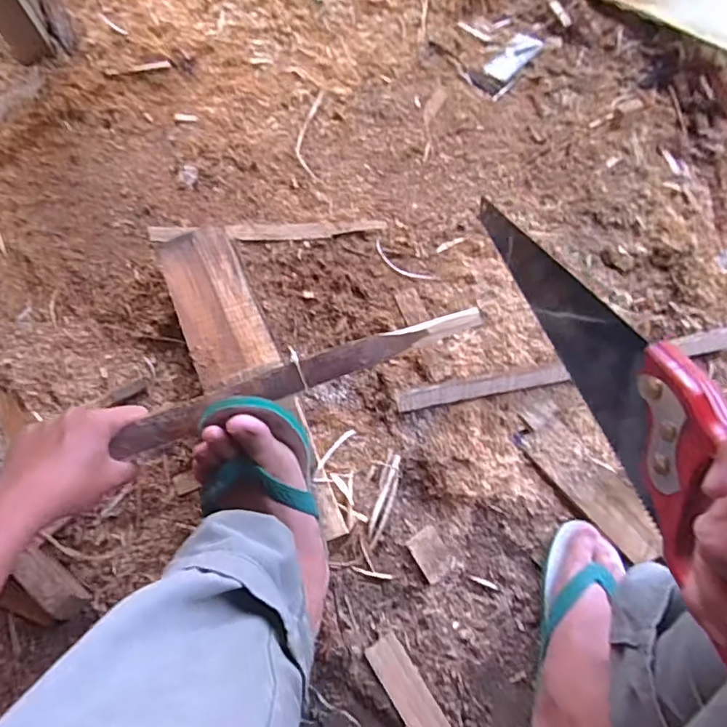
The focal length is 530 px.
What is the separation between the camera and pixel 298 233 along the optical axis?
2.380ft

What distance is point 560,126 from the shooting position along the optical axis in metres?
0.77

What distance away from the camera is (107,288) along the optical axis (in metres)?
0.71

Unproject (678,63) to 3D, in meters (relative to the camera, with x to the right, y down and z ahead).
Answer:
(0.459, -0.437, 0.779)

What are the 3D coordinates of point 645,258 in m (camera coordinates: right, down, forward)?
(0.374, -0.140, 0.711)

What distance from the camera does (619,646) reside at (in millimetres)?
471

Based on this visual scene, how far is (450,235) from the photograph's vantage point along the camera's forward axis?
71.6 cm

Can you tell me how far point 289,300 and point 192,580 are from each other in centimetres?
44.3

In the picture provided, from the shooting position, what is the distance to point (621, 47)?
2.597 feet

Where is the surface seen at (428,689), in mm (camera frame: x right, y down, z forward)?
(71, 357, 586)

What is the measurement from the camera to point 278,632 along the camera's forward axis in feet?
1.17

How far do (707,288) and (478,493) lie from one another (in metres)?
0.41

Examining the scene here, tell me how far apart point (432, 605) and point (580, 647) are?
159 mm

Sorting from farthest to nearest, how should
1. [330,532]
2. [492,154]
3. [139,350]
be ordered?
1. [492,154]
2. [139,350]
3. [330,532]

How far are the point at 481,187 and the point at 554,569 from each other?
0.50 meters

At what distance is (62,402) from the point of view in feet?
2.20

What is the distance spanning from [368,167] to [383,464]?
1.386 feet

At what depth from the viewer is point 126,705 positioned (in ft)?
0.75

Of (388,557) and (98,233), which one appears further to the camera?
(98,233)

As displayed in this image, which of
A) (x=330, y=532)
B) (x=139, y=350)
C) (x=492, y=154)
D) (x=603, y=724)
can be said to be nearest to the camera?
(x=603, y=724)

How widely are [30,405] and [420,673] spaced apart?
0.57 meters

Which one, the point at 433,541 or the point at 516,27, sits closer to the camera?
the point at 433,541
